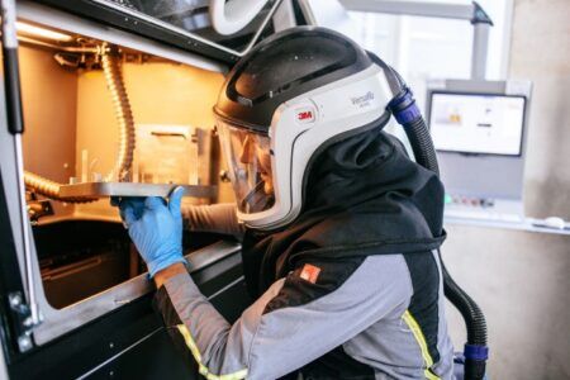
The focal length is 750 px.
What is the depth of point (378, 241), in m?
1.183
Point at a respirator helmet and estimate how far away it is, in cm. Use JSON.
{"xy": [293, 115], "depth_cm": 122.4}
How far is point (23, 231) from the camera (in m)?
1.044
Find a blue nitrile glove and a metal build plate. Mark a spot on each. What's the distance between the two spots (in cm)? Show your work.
Blue nitrile glove: pixel (156, 229), depth ≈ 132.1 cm
Metal build plate: pixel (132, 190), depth ≈ 127.7 cm
Offset in the image plane ≈ 7.7 cm
Depth offset = 132.1 - 127.7 = 4.4 cm
Total distance = √(offset in the image plane² + depth offset²) = √(7.7² + 4.4²) = 8.9 cm
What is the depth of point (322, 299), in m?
1.163
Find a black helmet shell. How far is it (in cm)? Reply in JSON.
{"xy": [286, 72], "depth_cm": 124.7}
